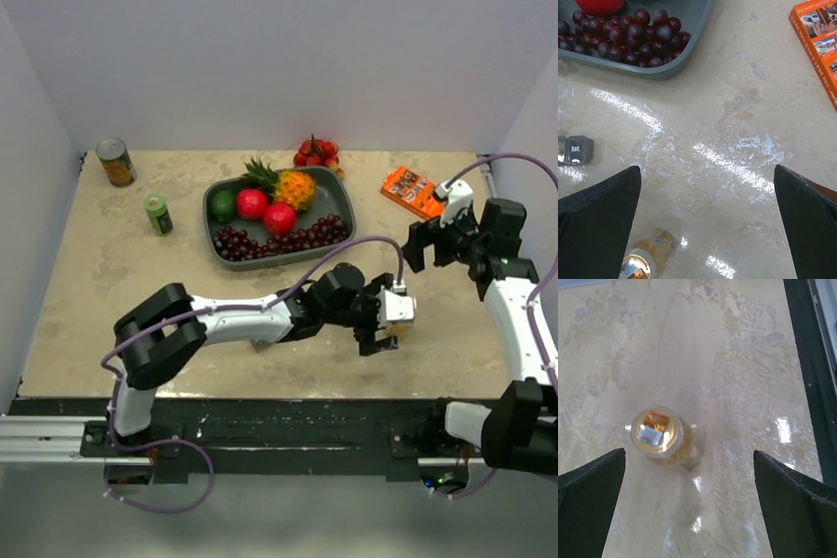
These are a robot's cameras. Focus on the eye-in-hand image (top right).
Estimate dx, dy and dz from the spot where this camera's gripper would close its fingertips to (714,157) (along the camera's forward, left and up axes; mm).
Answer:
(180, -18, -5)

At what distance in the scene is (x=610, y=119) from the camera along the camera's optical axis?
351 mm

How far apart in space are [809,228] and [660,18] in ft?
0.97

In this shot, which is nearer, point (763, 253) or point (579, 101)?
point (763, 253)

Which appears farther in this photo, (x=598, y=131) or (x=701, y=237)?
(x=598, y=131)

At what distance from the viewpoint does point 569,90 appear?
0.36 meters

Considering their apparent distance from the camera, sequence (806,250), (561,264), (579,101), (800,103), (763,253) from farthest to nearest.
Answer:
1. (579,101)
2. (800,103)
3. (763,253)
4. (806,250)
5. (561,264)

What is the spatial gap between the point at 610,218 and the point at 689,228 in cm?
22.6

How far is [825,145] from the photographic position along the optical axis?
31.9cm

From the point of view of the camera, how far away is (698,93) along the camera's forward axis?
0.35 meters

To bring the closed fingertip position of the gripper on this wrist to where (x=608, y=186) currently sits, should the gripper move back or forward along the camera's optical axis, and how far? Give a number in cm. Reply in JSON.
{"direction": "back", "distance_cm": 4.1}

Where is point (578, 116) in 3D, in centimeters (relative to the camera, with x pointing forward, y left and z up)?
(35.6, 18.2, 3.5)

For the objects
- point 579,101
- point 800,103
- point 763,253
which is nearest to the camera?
point 763,253

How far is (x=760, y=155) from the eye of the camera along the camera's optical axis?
0.32 m

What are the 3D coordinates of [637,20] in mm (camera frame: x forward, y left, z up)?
(299, 77, 154)

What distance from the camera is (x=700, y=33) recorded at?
29.8 centimetres

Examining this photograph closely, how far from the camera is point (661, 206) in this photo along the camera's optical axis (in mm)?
322

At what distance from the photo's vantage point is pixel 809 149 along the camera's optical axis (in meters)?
0.32

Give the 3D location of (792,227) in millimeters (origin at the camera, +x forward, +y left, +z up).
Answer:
(112, -48, -44)

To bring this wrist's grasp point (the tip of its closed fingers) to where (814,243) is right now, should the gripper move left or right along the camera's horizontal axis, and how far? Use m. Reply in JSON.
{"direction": "right", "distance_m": 0.041}

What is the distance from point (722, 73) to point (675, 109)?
9.0 centimetres

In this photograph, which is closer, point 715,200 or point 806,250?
point 806,250

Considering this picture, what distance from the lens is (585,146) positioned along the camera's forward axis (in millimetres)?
323

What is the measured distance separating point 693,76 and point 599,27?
0.15 m

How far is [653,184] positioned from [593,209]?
23.9 cm

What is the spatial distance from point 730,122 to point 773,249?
0.607 feet

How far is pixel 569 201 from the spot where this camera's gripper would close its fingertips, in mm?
81
